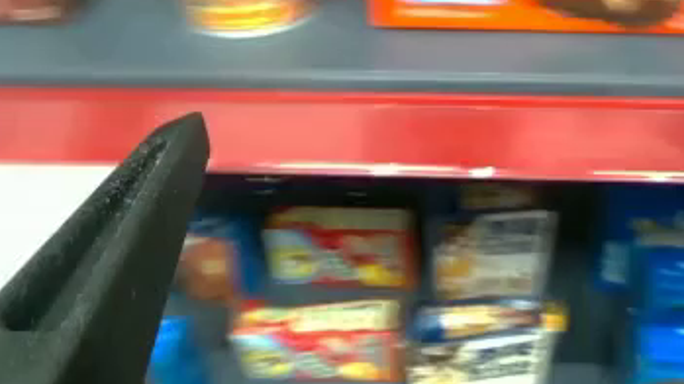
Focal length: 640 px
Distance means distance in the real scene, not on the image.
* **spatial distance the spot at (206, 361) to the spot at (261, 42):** 41.5 centimetres
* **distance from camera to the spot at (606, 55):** 31.4 centimetres
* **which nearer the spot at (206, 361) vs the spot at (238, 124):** the spot at (238, 124)
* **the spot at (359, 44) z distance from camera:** 33.5 centimetres
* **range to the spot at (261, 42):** 34.4 centimetres
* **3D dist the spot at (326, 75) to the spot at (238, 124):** 5.0 centimetres
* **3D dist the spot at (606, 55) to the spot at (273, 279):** 47.5 centimetres
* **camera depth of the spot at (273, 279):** 71.1 centimetres
